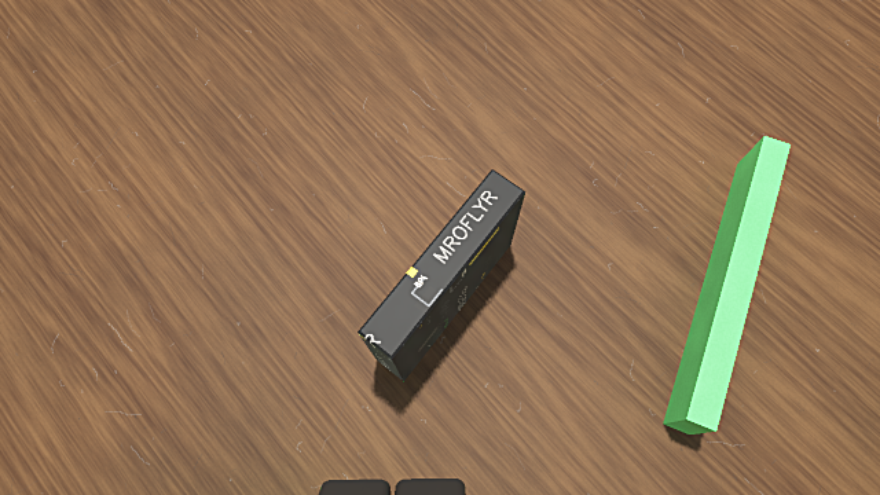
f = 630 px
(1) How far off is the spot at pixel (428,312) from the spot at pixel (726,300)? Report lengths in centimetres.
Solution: 11.0
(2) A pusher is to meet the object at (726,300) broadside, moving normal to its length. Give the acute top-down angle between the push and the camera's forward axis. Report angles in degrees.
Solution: 68
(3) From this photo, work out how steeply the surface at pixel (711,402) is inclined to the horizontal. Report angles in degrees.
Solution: 0
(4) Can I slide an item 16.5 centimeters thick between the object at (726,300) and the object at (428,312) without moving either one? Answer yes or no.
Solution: No.
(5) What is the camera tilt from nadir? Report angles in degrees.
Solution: 19
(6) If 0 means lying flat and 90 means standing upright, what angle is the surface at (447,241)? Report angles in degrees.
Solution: 1
